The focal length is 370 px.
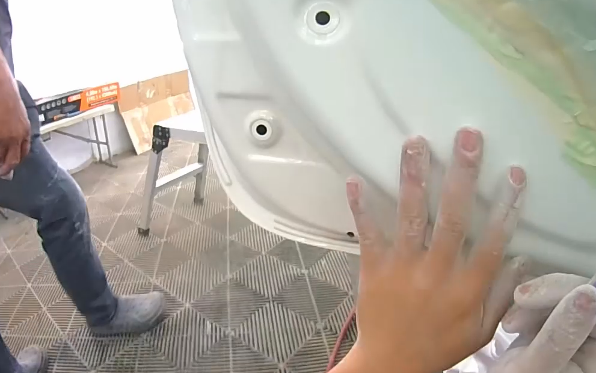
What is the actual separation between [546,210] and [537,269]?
4.0cm

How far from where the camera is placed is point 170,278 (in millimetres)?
1310

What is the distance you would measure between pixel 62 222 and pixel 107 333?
47.0 cm

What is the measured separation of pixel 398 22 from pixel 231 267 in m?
1.317

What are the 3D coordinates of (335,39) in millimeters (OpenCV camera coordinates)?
(20, -80, 189)

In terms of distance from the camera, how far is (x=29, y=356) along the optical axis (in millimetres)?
813

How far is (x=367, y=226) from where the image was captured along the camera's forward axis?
22.0 centimetres

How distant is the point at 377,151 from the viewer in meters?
0.207

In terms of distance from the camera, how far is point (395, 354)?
0.215m

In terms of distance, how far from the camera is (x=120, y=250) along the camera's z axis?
1.489 meters

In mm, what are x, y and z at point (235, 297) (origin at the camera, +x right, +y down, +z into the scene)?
(-219, 382, 1225)

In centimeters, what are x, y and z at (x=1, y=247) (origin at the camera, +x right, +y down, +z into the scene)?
(-162.0, 26.9, 151.1)

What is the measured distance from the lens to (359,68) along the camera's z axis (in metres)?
0.193

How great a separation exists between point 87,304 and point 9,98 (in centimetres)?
68.4

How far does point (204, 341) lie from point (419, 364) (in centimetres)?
95.2

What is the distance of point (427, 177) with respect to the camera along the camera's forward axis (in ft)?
0.645

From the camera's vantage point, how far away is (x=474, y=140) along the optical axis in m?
0.176
